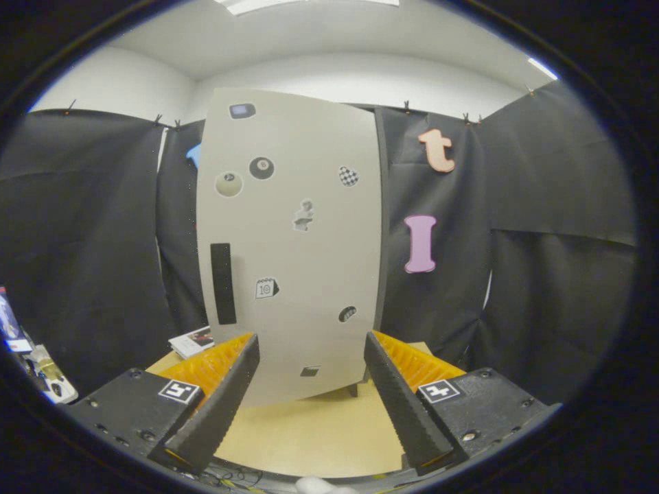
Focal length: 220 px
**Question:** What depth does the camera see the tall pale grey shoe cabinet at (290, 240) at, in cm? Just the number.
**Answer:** 37.1

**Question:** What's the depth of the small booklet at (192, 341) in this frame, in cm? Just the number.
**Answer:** 67.8

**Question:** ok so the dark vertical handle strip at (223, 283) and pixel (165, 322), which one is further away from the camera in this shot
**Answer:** pixel (165, 322)

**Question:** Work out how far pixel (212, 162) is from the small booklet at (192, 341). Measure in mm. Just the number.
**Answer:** 774

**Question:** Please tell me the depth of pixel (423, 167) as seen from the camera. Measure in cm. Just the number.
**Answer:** 100.3

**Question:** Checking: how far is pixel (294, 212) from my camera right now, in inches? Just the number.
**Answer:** 14.5

